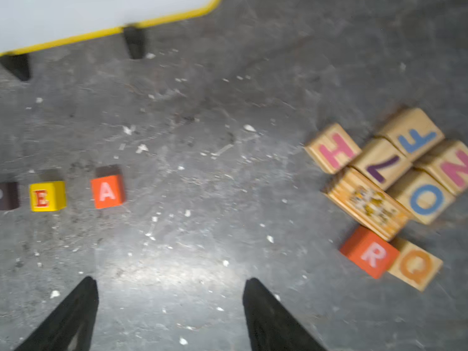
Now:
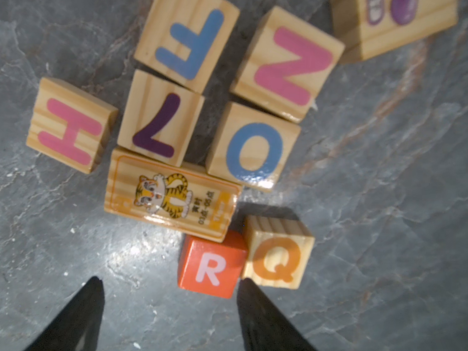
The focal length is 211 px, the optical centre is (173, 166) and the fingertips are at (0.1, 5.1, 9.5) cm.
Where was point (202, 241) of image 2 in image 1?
[375, 235]
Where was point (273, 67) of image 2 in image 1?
[450, 164]
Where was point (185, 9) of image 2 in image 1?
[419, 125]
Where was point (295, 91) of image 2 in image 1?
[458, 179]
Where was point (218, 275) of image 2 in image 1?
[377, 260]
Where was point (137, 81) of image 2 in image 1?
[383, 143]
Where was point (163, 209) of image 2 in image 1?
[363, 208]
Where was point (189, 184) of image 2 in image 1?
[384, 200]
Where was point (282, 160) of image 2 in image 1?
[440, 209]
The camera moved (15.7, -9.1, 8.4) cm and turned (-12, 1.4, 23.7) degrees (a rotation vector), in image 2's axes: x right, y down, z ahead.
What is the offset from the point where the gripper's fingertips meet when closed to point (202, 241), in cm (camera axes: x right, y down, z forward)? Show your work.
Same point in image 1: (375, 235)
Lens distortion: small
Corrected for the turn = (375, 235) rotated by (12, -1.4, -23.7) degrees = (366, 107)
Disparity in x = 366 - 202 = 164 px
Pixels from centre = 366 - 173 = 193 px
Depth = (focal length · move right - pixels from centre · move ahead) / disparity = (211 · 15.7 - 193 · 8.4) / 164 = (3312.7 - 1621.2) / 164 = 1691.5 / 164 = 10.3 cm
Right of the camera ≈ 1.4 cm
Down from the camera ≈ 3.4 cm
From the fingertips = (right, down, depth) - fingertips = (1.4, 3.4, 10.3) - (0.1, 5.1, 9.5) = (1.3, -1.7, 0.8) cm
Between the fingers? maybe
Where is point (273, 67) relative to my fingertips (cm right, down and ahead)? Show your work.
Same point in image 1: (450, 164)
Lens distortion: small
Corrected for the turn = (450, 164) rotated by (12, -1.4, -23.7) degrees = (424, 4)
Disparity in x = 424 - 273 = 151 px
Pixels from centre = 424 - 173 = 251 px
Depth = (focal length · move right - pixels from centre · move ahead) / disparity = (211 · 15.7 - 251 · 8.4) / 151 = (3312.7 - 2108.4) / 151 = 1204.3 / 151 = 8.0 cm
Right of the camera ≈ 3.8 cm
Down from the camera ≈ -3.5 cm
From the fingertips = (right, down, depth) - fingertips = (3.8, -3.5, 8.0) - (0.1, 5.1, 9.5) = (3.7, -8.6, -1.5) cm
Between the fingers? no
